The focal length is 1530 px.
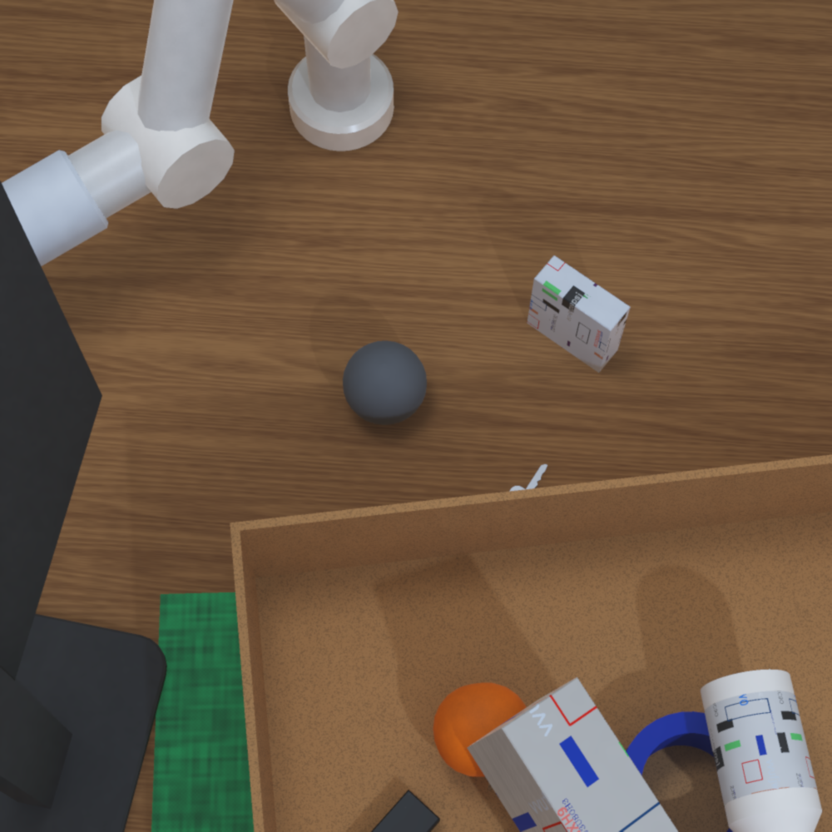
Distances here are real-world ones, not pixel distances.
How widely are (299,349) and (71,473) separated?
24.4 centimetres

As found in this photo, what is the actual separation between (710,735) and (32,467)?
0.494 meters

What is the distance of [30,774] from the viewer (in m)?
1.035

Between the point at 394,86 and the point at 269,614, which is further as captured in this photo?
the point at 394,86

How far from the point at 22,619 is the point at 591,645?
1.378 ft

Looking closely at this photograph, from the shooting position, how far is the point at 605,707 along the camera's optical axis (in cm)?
114.1

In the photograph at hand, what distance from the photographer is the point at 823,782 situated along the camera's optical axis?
1120 millimetres

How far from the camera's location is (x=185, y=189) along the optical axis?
114.6 cm

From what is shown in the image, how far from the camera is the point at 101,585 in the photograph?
3.871 feet

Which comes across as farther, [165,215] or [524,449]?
[165,215]

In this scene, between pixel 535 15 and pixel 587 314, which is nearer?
pixel 587 314

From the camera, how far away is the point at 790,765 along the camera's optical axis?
101.5cm

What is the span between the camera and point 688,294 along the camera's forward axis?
127.7cm

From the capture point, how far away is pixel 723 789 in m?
1.034

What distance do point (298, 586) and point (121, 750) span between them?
178 millimetres

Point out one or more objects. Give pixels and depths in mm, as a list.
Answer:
- ball (384, 383): 1176 mm

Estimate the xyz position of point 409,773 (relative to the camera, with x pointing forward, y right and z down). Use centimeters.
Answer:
(112.2, -0.5, 26.2)

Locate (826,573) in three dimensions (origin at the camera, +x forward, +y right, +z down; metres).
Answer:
(1.181, 0.317, 0.122)
